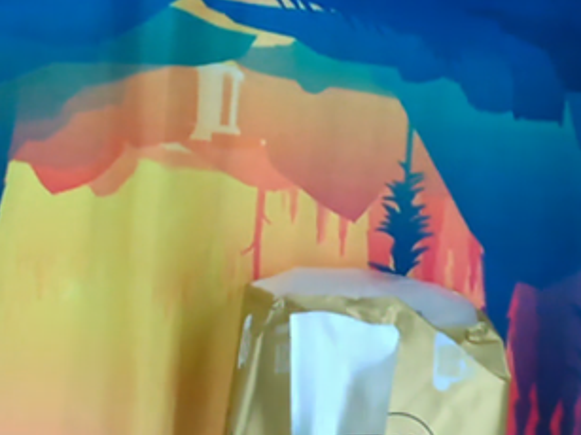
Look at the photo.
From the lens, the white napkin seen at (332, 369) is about 0.287 metres away.
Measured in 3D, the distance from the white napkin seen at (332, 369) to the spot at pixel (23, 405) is 0.129 metres.
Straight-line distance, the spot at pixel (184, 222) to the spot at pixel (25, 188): 0.062 metres.
